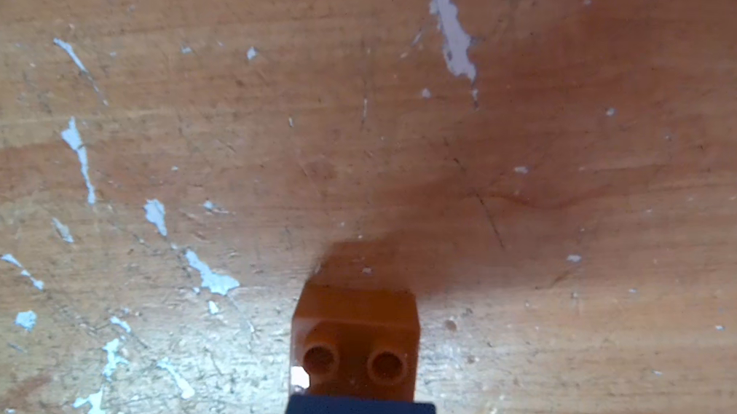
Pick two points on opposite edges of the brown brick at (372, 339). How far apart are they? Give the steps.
Actual span ≈ 3.1 cm
Edges: (292, 333), (418, 343)
Span in the image = sqrt((418 - 292)^2 + (343 - 333)^2) = 126 px
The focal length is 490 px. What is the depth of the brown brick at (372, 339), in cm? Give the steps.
Depth = focal length * actual span / span in the image = 490 * 3.1 / 126 = 12.1 cm
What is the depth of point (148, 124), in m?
0.131
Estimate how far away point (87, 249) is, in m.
0.139
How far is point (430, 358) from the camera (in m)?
0.142
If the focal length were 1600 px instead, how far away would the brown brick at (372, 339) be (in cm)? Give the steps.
Depth = focal length * actual span / span in the image = 1600 * 3.1 / 126 = 39.4 cm
